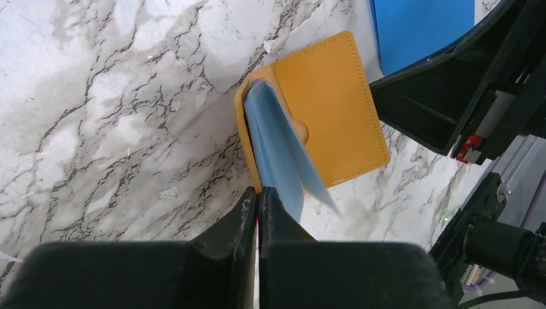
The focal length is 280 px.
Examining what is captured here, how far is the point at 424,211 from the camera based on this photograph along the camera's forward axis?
0.327 metres

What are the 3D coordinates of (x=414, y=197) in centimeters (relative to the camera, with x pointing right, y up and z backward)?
(15.6, -4.5, -31.2)

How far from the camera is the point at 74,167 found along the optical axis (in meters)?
0.151

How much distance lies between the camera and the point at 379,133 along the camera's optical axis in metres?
0.201

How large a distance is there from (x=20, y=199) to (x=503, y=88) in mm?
262

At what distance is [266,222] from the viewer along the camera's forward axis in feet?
0.309

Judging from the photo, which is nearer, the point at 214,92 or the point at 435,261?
the point at 214,92

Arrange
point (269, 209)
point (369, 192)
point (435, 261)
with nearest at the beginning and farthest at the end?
point (269, 209), point (369, 192), point (435, 261)

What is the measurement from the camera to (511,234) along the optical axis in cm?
32.8

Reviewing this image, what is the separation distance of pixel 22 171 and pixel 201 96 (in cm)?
10.2

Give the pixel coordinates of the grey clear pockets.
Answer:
[276,147]

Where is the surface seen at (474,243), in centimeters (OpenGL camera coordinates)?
(25.2, -10.9, -35.0)

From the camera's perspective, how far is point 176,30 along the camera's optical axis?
16.8 centimetres

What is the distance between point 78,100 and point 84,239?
0.258ft

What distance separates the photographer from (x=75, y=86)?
14.7cm

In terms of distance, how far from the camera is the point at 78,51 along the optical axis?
0.145 metres

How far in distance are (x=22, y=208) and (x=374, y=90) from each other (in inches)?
8.90

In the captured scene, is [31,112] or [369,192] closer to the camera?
[31,112]
